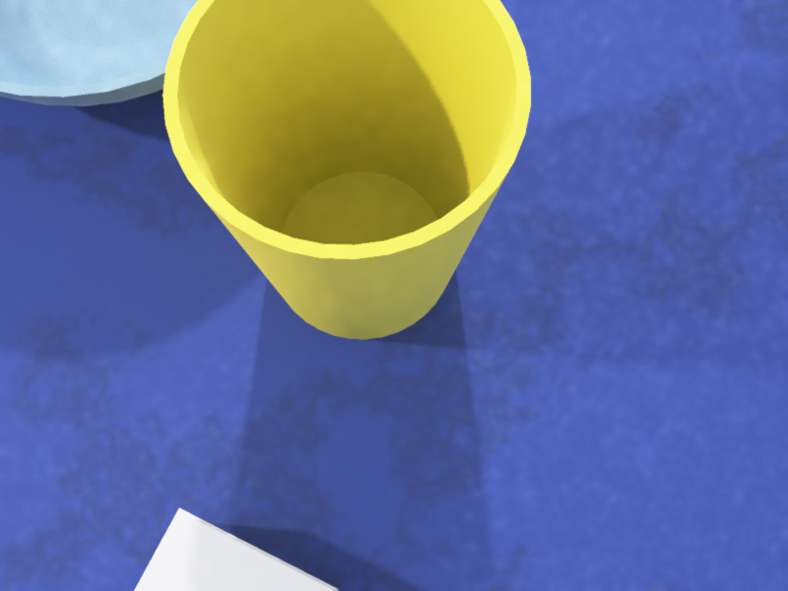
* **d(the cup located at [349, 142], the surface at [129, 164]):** 72 millimeters.
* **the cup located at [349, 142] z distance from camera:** 324 millimeters.
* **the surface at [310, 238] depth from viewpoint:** 333 millimeters.
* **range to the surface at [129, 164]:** 345 millimeters.
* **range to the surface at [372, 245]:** 227 millimeters.
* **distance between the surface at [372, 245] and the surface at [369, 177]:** 115 millimeters.
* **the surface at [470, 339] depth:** 328 millimeters.
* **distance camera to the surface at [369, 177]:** 339 millimeters.
